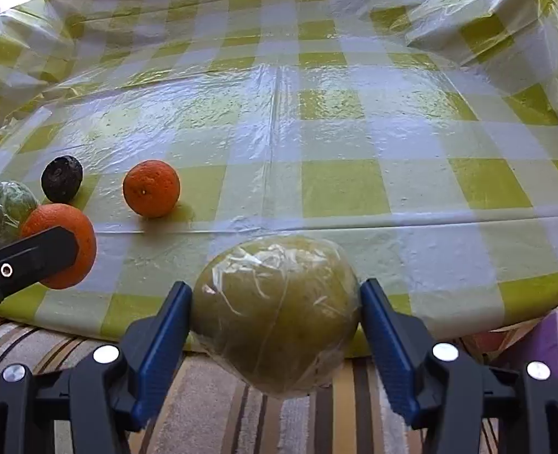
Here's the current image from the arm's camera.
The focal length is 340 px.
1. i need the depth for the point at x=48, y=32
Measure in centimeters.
44.7 centimeters
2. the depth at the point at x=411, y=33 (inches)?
15.2 inches
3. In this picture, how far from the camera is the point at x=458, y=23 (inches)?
12.8 inches
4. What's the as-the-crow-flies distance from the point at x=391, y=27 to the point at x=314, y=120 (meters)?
0.271 meters
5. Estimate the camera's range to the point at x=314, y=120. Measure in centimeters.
28.1 centimeters
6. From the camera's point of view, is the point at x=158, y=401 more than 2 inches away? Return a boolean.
true
